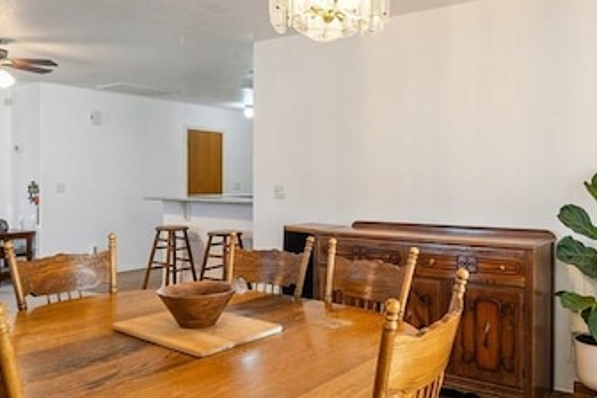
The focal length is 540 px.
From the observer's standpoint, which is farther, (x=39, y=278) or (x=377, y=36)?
(x=377, y=36)

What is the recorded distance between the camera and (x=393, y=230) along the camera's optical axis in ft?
11.9

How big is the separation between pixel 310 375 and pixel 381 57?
2.91 metres

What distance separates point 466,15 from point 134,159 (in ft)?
18.4

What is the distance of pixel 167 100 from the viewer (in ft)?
26.9

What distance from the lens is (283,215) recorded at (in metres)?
4.50

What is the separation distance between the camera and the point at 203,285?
1.91 m

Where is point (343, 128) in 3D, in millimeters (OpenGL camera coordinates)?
(359, 534, -4095)

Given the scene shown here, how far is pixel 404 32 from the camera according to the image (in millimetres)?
3724

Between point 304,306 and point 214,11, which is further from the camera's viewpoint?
point 214,11

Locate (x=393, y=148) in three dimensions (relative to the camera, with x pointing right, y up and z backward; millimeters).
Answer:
(691, 364, -3818)

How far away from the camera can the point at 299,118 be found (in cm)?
437

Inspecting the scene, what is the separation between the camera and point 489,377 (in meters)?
2.88

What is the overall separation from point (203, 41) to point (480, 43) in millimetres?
2422

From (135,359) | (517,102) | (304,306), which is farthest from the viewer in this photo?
(517,102)

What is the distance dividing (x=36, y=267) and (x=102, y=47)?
319 cm

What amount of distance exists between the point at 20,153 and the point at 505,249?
6293 mm

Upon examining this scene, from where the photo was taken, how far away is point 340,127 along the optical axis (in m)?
4.11

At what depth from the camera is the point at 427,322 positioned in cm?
316

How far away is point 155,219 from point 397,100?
5191 millimetres

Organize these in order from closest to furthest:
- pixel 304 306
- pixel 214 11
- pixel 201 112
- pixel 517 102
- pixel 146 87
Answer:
1. pixel 304 306
2. pixel 517 102
3. pixel 214 11
4. pixel 146 87
5. pixel 201 112

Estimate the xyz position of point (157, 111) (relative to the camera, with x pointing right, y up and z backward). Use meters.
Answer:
(-1.98, 1.28, -8.15)

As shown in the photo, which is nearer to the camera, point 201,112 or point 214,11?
point 214,11
